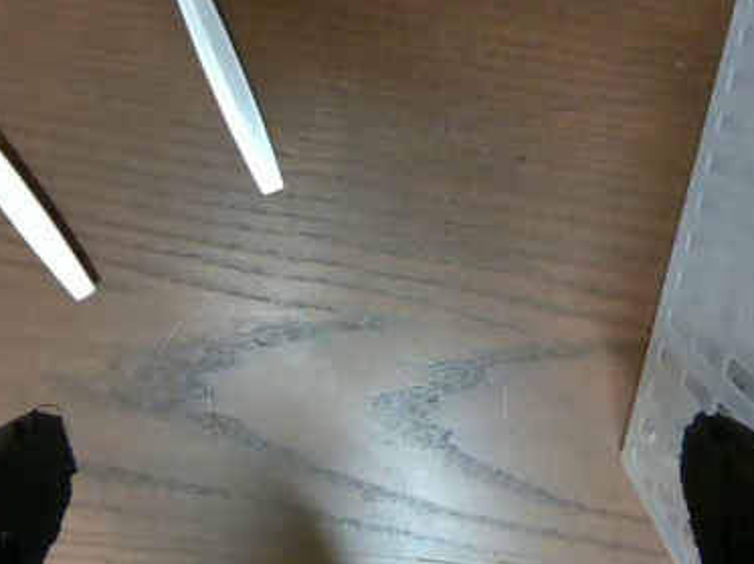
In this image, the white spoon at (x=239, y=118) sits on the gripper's left.
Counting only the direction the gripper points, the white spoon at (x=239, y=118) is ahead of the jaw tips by 5 inches.
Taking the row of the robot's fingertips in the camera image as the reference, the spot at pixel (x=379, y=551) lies below it.
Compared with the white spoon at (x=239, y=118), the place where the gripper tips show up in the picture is lower.
